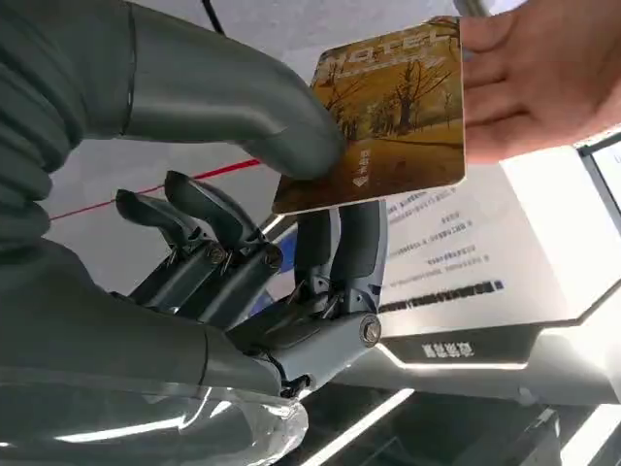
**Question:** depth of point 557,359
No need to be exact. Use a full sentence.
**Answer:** Seen from the camera, point 557,359 lies at a depth of 3.05 metres.

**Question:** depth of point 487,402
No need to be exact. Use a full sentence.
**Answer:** Seen from the camera, point 487,402 lies at a depth of 4.11 metres.

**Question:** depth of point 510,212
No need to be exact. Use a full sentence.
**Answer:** Seen from the camera, point 510,212 lies at a depth of 2.95 metres.

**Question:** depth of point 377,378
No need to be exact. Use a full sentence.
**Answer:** Seen from the camera, point 377,378 lies at a depth of 5.53 metres.

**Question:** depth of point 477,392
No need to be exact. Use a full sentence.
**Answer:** Seen from the camera, point 477,392 lies at a depth of 3.95 metres.

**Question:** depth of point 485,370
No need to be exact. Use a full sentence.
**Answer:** Seen from the camera, point 485,370 lies at a depth of 3.75 metres.

